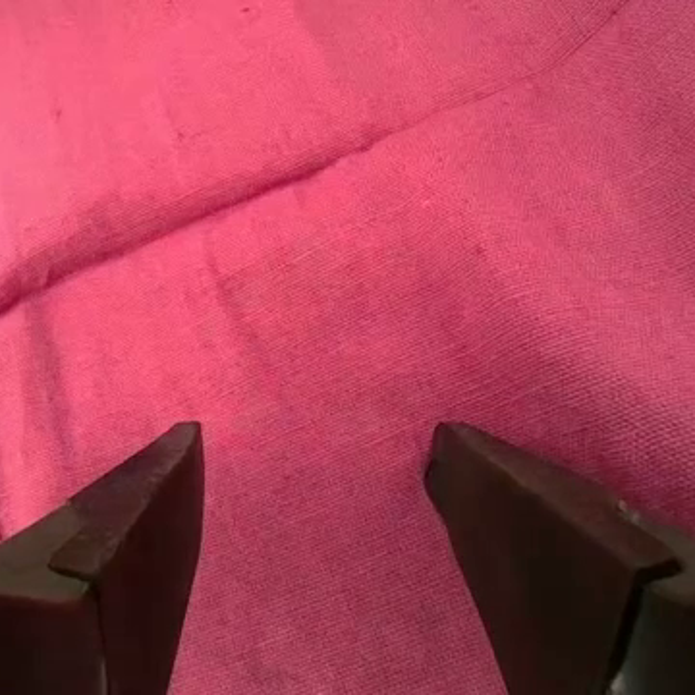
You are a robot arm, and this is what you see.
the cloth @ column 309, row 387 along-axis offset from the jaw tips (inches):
0.5
